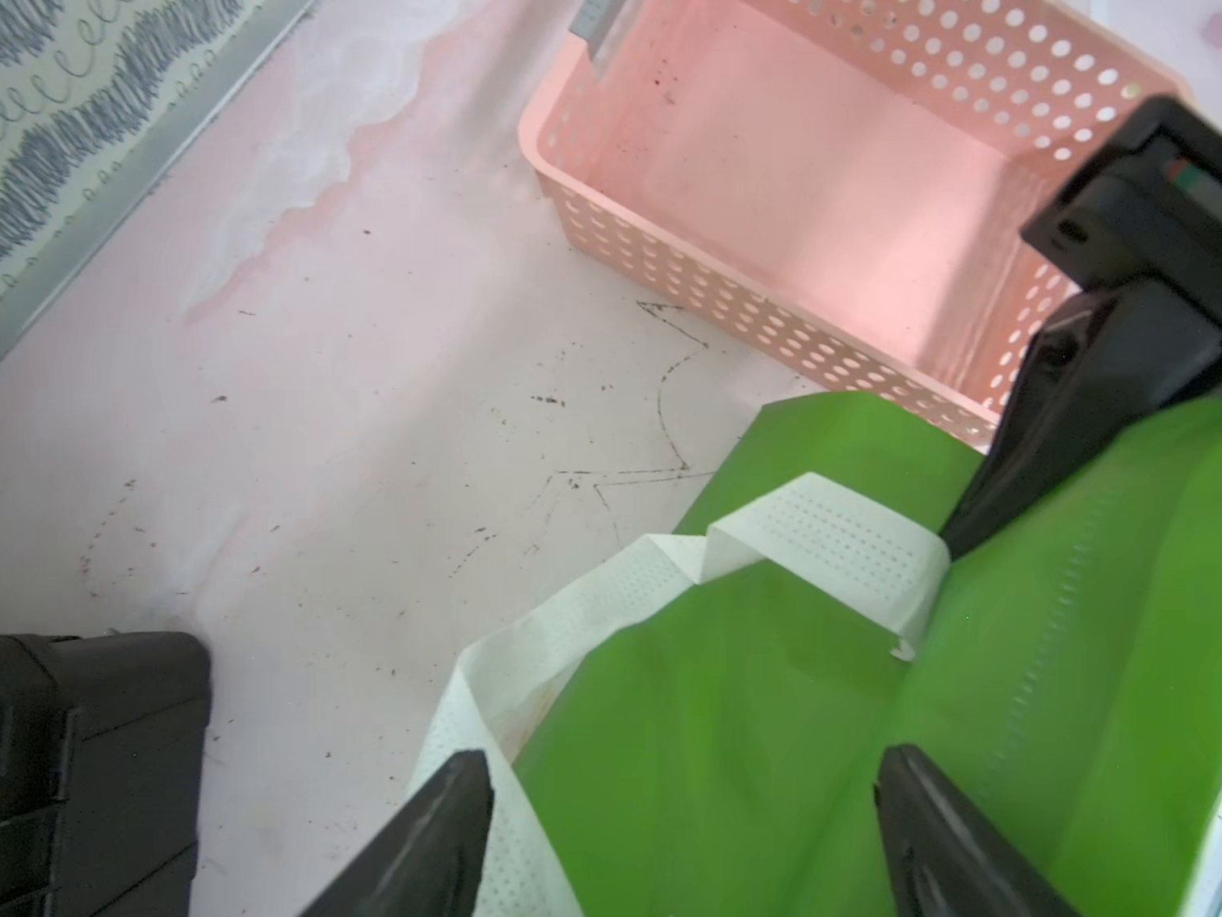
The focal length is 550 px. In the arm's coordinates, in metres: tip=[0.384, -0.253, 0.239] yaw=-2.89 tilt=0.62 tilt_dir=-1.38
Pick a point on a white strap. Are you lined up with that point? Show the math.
White strap: pixel (826, 536)
Going straight down, the gripper lands at: (666, 625)
Gap right in the image ≈ 0.039 m
Gap up in the image ≈ 0.042 m
Image right, in the arm's axes = (cos(yaw), sin(yaw)) = (cos(-2.89), sin(-2.89)) = (-0.969, -0.249)
Image up, in the arm's axes = (-sin(yaw), cos(yaw)) = (0.249, -0.969)
Move = gap right × image right + gap up × image up = 0.039 × (-0.969, -0.249) + 0.042 × (0.249, -0.969) = (-0.027, -0.050) m
Goal = tip + move = (0.384, -0.253) + (-0.027, -0.050) = (0.357, -0.303) m
Distance to move = √((-0.027)² + (-0.050)²) = 0.057 m
Lined up (within 0.02 m)? 0.057 ≥ 0.02, so no
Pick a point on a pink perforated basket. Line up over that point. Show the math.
Pink perforated basket: pixel (674, 270)
Going straight down, the gripper lands at: (666, 625)
Gap right in the image ≈ 0.003 m
Gap up in the image ≈ 0.175 m
Image right, in the arm's axes = (cos(yaw), sin(yaw)) = (cos(-2.89), sin(-2.89)) = (-0.969, -0.249)
Image up, in the arm's axes = (-sin(yaw), cos(yaw)) = (0.249, -0.969)
Move = gap right × image right + gap up × image up = 0.003 × (-0.969, -0.249) + 0.175 × (0.249, -0.969) = (0.041, -0.170) m
Goal = tip + move = (0.384, -0.253) + (0.041, -0.170) = (0.425, -0.423) m
Distance to move = √(0.041² + (-0.170)²) = 0.175 m
Already lined up (within 0.02 m)? 0.175 ≥ 0.02, so no
